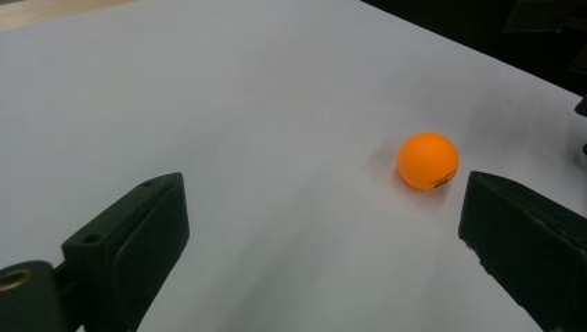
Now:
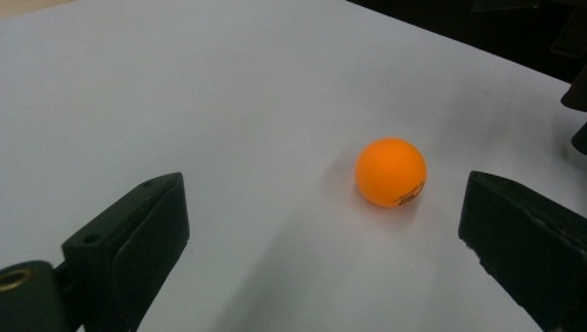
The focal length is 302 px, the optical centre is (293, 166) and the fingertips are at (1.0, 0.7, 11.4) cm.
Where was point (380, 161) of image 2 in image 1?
[421, 150]
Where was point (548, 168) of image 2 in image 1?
[561, 171]
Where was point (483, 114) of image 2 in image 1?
[505, 120]
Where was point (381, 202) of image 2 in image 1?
[418, 185]
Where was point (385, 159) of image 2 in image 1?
[424, 150]
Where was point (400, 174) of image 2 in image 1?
[436, 163]
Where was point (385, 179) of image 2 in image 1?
[425, 164]
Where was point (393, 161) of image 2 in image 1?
[431, 151]
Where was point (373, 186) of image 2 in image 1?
[412, 171]
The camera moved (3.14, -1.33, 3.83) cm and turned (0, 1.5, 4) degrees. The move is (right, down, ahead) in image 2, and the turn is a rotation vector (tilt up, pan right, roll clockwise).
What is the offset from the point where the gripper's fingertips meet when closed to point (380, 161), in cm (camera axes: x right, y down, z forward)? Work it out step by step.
Same point in image 1: (421, 150)
Lens distortion: small
With the camera's turn undone = (421, 150) rotated by (0, -1.5, -4) degrees = (410, 142)
Disparity in x = 410 - 380 = 30 px
Pixels from centre = 410 - 293 = 117 px
Depth = (focal length × move right - pixels from centre × move ahead) / disparity = (302 × 3.14 - 117 × 3.83) / 30 = (948.28 - 448.11) / 30 = 500.17 / 30 = 16.7 cm
Right of the camera = (x - centre x) × depth / focal length = (380 - 293) × 16.7 / 302 = 4.8 cm
Down from the camera = (y - centre y) × depth / focal length = (161 - 166) × 16.7 / 302 = -0.3 cm
Offset = (right, down, depth) - fingertips = (4.8, -0.3, 16.7) - (1.0, 0.7, 11.4) = (3.8, -1.0, 5.3) cm
Between the fingers? no
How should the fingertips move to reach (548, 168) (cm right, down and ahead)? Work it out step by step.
Same point in image 1: (561, 171)
Lens distortion: small
With the camera's turn undone = (561, 171) rotated by (0, -1.5, -4) degrees = (547, 153)
Disparity in y = 153 - 168 = -15 px
Pixels from centre = 153 - 166 = -13 px
Depth = (focal length × move down - pixels from centre × move ahead) / disparity = (302 × (-1.33) - (-13) × 3.83) / (-15) = (-401.66 - (-49.79)) / (-15) = -351.87 / (-15) = 23.5 cm
Right of the camera ≈ 20.1 cm
Down from the camera ≈ 0.1 cm
Offset = (right, down, depth) - fingertips = (20.1, 0.1, 23.5) - (1.0, 0.7, 11.4) = (19.1, -0.6, 12.1) cm
Between the fingers? no
